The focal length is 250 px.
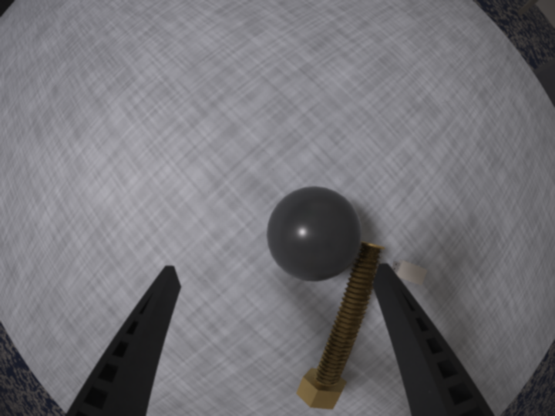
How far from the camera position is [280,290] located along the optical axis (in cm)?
17.4

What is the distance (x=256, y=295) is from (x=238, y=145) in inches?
4.31

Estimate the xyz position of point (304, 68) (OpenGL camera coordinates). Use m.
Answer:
(0.022, 0.114, -0.184)

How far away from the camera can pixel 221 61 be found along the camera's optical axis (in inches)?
7.18

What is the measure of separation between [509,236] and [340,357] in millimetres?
215

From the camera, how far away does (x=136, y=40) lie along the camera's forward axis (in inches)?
7.18

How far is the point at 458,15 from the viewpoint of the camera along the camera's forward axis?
19.7cm

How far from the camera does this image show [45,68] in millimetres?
179

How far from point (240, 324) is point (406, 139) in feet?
0.642

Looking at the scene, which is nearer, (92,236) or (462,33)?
(92,236)

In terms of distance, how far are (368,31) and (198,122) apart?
0.595 ft

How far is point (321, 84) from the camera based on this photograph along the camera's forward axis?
0.183 meters

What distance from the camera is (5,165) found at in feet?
0.562

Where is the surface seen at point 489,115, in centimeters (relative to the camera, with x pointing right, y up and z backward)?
(22.8, 10.0, -18.8)

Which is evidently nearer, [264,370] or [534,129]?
[264,370]

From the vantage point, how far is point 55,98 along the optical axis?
17.7 cm
